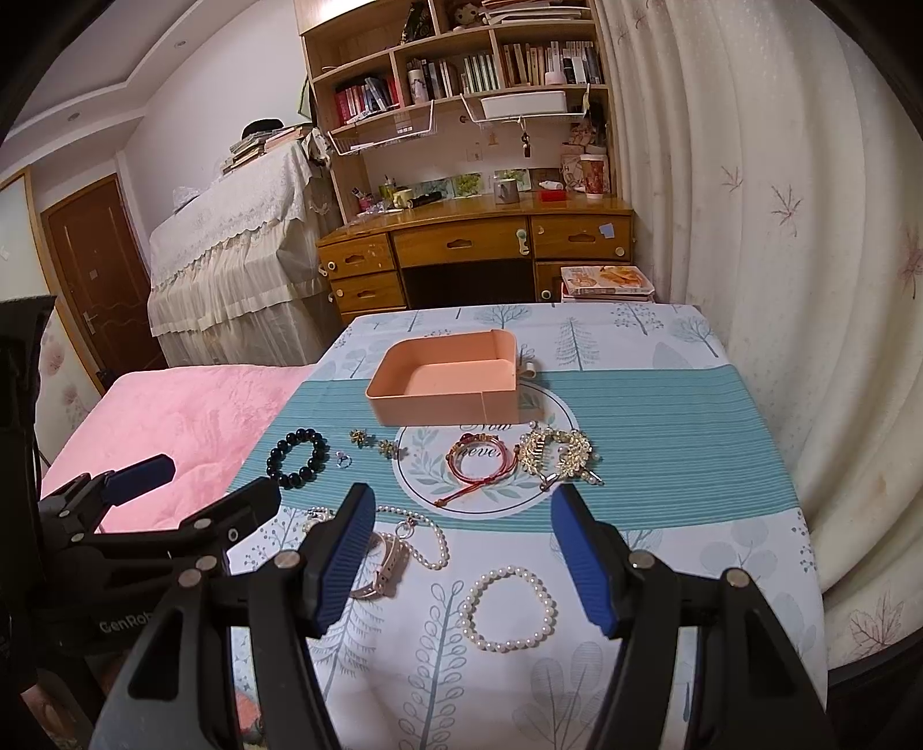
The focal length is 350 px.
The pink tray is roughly seven inches across.
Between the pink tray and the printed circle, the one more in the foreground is the printed circle.
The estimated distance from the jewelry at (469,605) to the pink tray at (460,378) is twelve inches.
